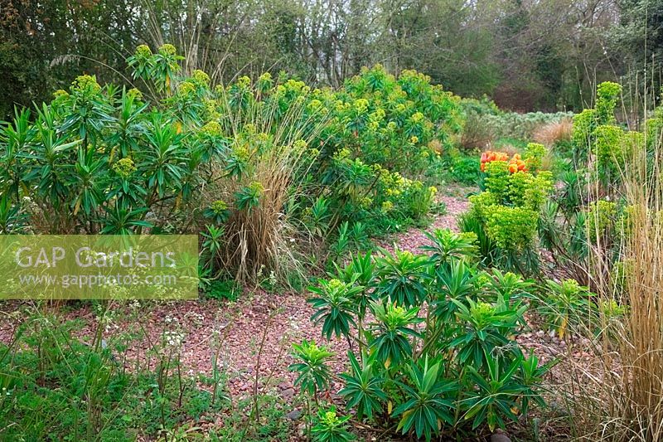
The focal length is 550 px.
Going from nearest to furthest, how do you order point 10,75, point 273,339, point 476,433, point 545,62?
point 476,433
point 273,339
point 10,75
point 545,62

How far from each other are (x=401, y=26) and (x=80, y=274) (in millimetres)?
13711

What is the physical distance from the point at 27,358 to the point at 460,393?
5.99 feet

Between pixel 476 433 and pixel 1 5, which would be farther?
pixel 1 5

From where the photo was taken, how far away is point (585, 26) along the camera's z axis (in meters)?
17.6

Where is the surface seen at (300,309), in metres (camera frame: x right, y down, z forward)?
(-0.20, 0.56, 3.48)

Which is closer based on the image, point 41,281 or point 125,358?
point 125,358

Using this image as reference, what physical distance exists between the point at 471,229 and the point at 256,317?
167cm

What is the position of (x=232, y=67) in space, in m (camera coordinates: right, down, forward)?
(-1.46, -2.26, 8.12)

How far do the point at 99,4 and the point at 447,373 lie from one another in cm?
745

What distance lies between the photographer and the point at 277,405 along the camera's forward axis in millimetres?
2387

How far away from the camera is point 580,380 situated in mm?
2266

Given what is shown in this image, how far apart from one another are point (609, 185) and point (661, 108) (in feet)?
2.10

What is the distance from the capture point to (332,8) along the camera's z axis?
11.7 meters

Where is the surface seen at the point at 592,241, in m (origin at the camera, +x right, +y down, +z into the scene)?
(1.50, 0.12, 3.18)

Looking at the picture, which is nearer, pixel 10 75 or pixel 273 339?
pixel 273 339

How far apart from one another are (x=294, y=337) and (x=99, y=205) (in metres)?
1.29

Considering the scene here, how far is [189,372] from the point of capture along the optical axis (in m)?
2.59

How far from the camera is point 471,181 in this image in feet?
23.8

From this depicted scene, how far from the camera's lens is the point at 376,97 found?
18.3 feet

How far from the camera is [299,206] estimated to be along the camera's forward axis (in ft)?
13.9

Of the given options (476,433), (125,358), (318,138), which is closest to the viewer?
(476,433)

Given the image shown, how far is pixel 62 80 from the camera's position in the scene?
7293mm
